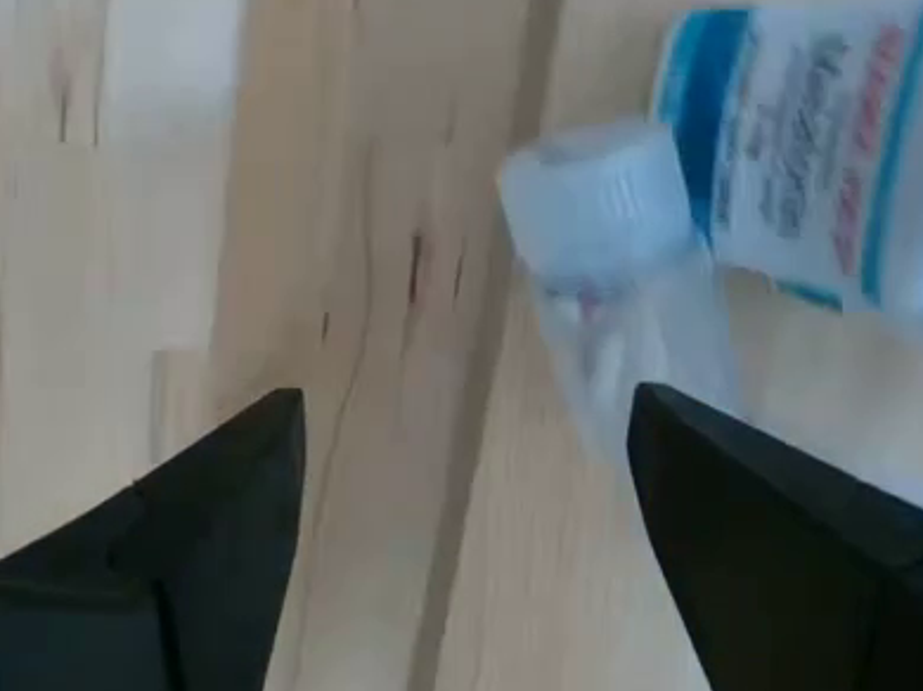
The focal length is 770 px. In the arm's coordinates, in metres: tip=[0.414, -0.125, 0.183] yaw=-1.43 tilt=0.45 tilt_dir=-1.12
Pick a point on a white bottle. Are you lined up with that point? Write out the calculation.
White bottle: pixel (905, 126)
Spot straight below the gripper: (208, 232)
Gap right in the picture ≈ 0.062 m
Gap up in the picture ≈ 0.042 m
Picture right, in the arm's axes = (cos(yaw), sin(yaw)) = (cos(-1.43), sin(-1.43)) = (0.140, -0.990)
Picture up, in the arm's axes = (-sin(yaw), cos(yaw)) = (0.990, 0.140)
Move = gap right * picture right + gap up * picture up = 0.062 * (0.140, -0.990) + 0.042 * (0.990, 0.140) = (0.050, -0.055) m
New position = tip + move = (0.414, -0.125) + (0.050, -0.055) = (0.464, -0.180) m
Length of the move = sqrt(0.050^2 + (-0.055)^2) = 0.074 m
Lined up (within 0.02 m)? 0.074 >= 0.02, so no
